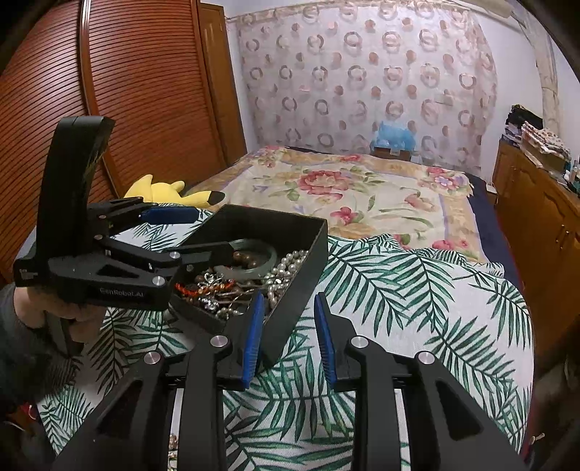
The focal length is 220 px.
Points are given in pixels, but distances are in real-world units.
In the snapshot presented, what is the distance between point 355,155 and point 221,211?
118.3 centimetres

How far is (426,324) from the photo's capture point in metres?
0.165

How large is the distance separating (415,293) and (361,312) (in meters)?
0.061

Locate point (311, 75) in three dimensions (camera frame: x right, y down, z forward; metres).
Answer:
(0.201, -1.475, 1.536)

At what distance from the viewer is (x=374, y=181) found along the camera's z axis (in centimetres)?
99.0

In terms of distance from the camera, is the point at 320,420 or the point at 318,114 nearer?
the point at 320,420

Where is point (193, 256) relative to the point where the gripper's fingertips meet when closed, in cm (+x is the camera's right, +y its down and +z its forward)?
(-6.6, -2.8, 1.3)

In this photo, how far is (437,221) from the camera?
2.315ft

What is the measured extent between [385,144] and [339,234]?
1.349m

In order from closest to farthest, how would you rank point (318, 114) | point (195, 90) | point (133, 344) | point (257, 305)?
point (257, 305), point (133, 344), point (195, 90), point (318, 114)

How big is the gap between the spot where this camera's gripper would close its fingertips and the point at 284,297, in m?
0.020

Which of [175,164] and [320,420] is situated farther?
[175,164]

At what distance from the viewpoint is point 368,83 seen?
55.23 inches

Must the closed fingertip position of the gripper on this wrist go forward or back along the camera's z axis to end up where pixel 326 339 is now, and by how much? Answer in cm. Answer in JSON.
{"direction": "back", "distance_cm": 4.4}

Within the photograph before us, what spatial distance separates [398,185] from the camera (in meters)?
0.942

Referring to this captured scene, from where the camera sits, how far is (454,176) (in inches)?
37.33

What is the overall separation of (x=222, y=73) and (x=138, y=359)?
7.599ft

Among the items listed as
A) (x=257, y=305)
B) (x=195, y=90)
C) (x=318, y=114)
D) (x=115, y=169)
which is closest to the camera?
(x=257, y=305)

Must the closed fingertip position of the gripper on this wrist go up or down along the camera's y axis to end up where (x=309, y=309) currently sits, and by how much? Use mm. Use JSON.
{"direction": "down", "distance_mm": 24}

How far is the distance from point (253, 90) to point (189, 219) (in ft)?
7.307

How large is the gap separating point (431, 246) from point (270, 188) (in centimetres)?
74.3

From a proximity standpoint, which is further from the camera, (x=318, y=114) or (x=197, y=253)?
(x=318, y=114)

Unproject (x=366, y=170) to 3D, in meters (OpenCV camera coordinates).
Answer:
(0.412, -0.394, 1.091)

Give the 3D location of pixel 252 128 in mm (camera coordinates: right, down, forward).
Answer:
(-384, -1235, 2133)

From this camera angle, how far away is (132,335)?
0.192 meters

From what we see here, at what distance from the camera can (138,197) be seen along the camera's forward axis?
0.190 meters

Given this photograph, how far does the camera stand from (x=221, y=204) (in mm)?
892
